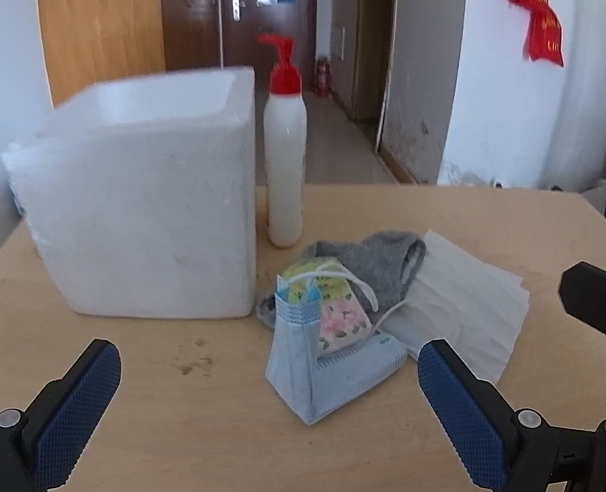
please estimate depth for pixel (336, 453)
7.3 inches
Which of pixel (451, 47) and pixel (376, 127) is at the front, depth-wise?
pixel (451, 47)
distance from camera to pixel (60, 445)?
2.3 inches
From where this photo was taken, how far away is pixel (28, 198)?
6.4 inches
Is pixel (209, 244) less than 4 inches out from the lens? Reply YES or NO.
NO
